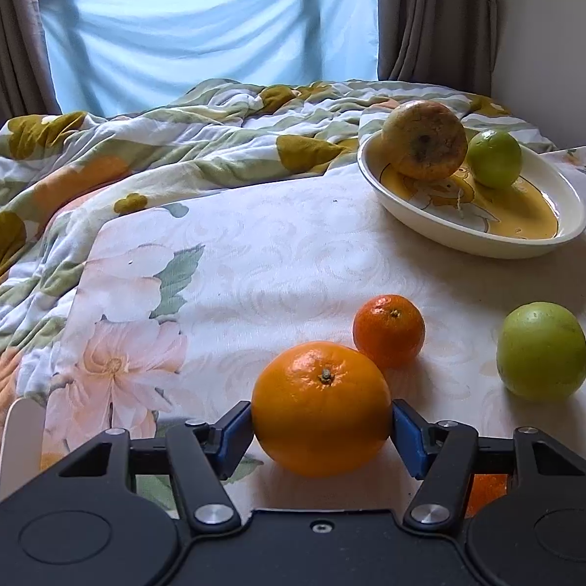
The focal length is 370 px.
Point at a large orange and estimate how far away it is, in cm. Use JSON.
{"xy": [322, 407], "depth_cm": 11.9}
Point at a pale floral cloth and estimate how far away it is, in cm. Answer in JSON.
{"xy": [273, 258], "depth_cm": 24.2}
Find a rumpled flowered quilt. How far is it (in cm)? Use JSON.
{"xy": [76, 179], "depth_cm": 60.7}
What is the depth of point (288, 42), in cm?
109.2
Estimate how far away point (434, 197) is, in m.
0.277
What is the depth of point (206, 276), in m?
0.234
